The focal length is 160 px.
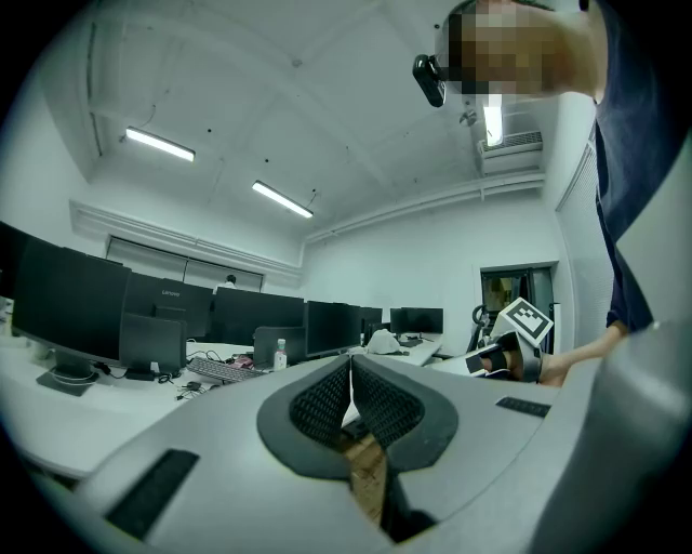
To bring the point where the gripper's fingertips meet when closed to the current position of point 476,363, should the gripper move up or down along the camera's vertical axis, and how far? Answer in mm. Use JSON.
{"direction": "down", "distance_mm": 41}

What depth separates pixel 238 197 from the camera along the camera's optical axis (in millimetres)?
2929

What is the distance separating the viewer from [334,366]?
92mm

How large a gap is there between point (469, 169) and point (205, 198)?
4958 millimetres

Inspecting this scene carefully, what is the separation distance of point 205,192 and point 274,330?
11.551 feet

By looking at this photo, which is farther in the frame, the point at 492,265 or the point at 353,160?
the point at 353,160

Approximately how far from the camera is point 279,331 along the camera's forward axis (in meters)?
0.91

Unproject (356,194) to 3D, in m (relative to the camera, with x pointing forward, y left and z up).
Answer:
(3.092, -0.176, 1.653)

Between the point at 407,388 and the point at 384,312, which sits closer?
the point at 407,388

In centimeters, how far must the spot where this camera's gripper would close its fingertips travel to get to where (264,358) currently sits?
95.3

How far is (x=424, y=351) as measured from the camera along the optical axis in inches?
60.24

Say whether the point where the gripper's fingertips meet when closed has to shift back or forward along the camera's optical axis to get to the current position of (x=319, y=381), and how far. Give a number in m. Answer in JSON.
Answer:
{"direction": "back", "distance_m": 0.036}

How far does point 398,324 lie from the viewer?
1.87m

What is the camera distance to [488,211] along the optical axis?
1.98 meters

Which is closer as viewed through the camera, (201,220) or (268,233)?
(201,220)

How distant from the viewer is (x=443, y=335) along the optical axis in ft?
6.80

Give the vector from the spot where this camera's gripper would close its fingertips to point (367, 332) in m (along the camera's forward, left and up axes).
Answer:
(1.678, -0.214, -0.597)

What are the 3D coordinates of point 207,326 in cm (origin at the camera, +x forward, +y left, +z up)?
(84.3, 91.6, -33.0)

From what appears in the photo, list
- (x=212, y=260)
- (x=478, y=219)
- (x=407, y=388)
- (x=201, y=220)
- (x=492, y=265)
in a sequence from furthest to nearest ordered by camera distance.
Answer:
(x=212, y=260) > (x=201, y=220) > (x=478, y=219) > (x=492, y=265) > (x=407, y=388)

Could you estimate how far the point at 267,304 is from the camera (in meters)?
1.06

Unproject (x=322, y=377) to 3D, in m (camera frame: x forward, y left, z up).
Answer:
(0.078, 0.013, -0.054)

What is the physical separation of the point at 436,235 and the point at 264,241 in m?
3.50

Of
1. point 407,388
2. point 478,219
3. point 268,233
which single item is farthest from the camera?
point 268,233

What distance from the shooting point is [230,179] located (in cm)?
244.7

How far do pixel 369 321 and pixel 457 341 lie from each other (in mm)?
1317

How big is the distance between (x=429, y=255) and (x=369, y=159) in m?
1.81

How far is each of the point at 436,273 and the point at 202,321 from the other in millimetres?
2786
